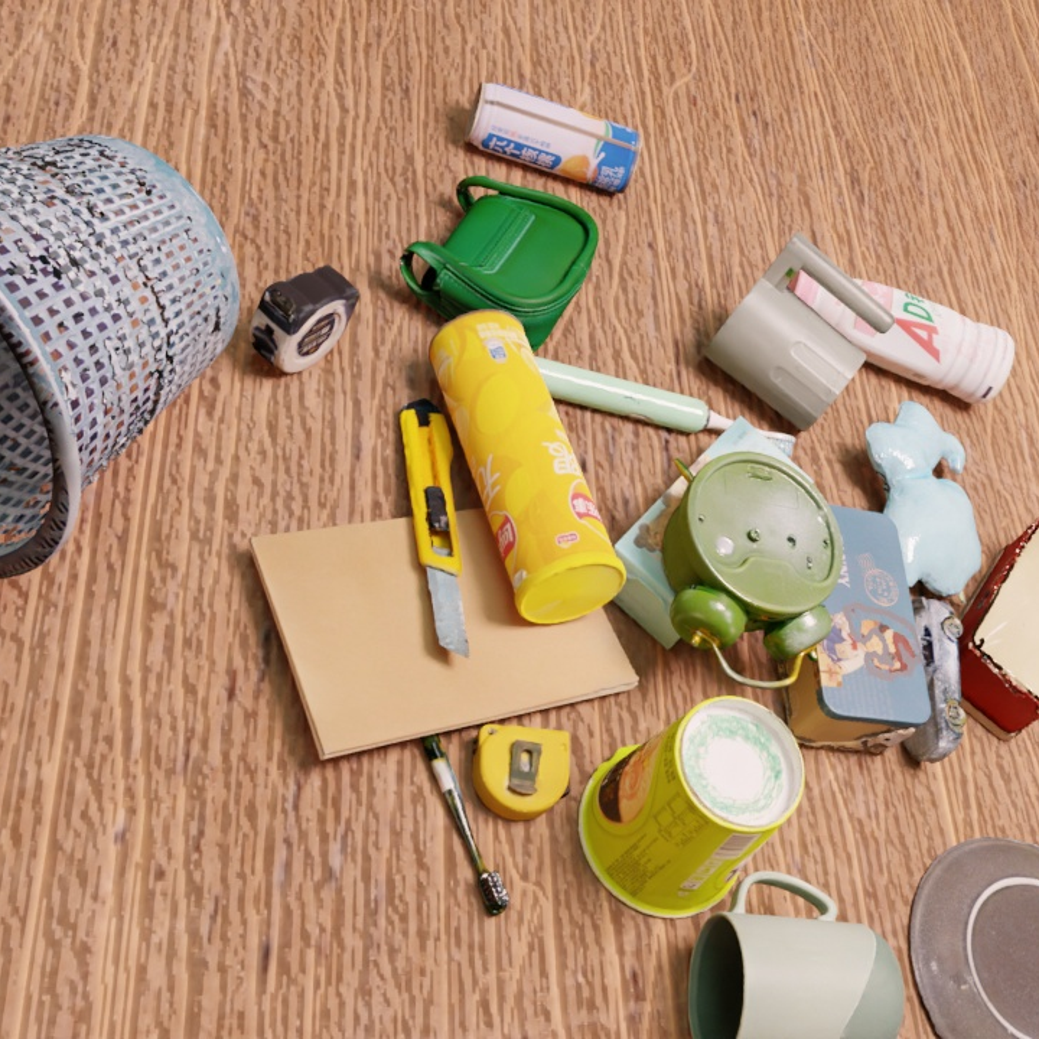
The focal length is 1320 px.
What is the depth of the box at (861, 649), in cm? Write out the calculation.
Endpoints: (865, 511), (854, 749)
True size ≈ 16.9 cm
Size in pixels = √((865 - 854)² + (749 - 511)²) = 238 px
Depth = focal length · true size / size in pixels = 1320 · 16.9 / 238 = 93.7 cm
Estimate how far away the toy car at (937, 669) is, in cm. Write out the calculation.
Endpoints: (943, 600), (932, 763)
True size ≈ 11.7 cm
Size in pixels = √((943 - 932)² + (763 - 600)²) = 163 px
Depth = focal length · true size / size in pixels = 1320 · 11.7 / 163 = 94.7 cm
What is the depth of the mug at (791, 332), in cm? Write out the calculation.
Endpoints: (847, 274), (752, 393)
True size ≈ 11.8 cm
Size in pixels = √((847 - 752)² + (393 - 274)²) = 152 px
Depth = focal length · true size / size in pixels = 1320 · 11.8 / 152 = 102.5 cm
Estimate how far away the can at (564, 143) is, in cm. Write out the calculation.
Endpoints: (473, 112), (634, 166)
True size ≈ 13.8 cm
Size in pixels = √((634 - 473)² + (166 - 112)²) = 170 px
Depth = focal length · true size / size in pixels = 1320 · 13.8 / 170 = 107.2 cm
